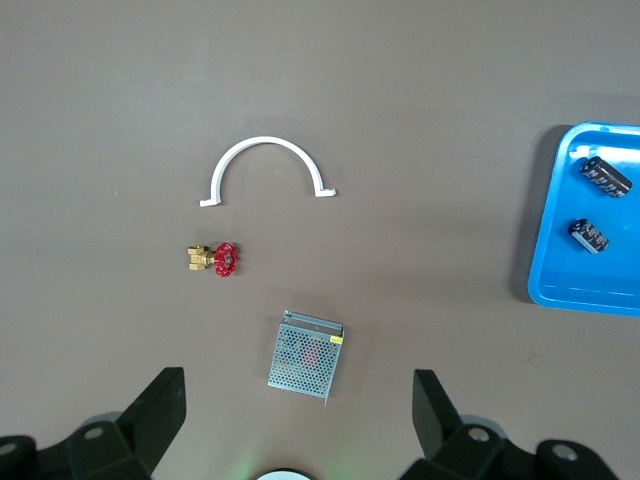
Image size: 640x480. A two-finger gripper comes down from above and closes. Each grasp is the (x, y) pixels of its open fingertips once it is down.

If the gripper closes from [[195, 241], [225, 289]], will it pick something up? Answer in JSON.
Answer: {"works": false, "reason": "slips"}

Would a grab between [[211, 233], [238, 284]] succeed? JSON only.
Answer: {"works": true}

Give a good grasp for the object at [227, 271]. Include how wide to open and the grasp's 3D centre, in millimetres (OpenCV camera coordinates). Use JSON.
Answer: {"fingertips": [[205, 251], [250, 261]], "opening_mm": 72, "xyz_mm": [-146, 18, 594]}

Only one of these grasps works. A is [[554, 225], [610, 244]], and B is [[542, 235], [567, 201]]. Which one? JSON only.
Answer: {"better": "A", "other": "misses"}

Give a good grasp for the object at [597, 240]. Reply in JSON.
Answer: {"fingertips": [[569, 247], [596, 222]]}

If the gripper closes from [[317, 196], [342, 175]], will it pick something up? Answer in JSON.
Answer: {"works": false, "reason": "off_balance"}

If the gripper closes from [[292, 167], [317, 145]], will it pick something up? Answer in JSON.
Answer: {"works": true}

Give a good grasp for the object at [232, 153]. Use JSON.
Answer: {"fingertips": [[261, 130], [263, 150]]}

